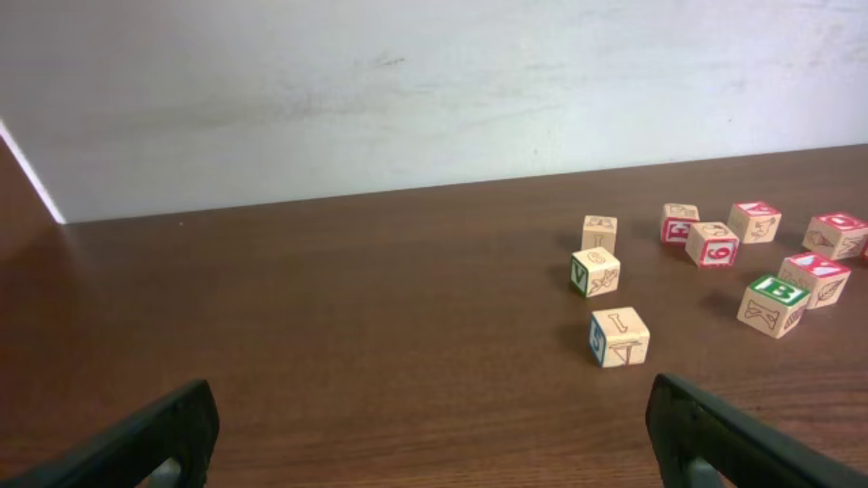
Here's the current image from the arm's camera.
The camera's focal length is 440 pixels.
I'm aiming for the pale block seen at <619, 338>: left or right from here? right
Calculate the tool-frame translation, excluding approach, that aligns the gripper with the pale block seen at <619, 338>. 13.0 cm right, 12.2 cm down
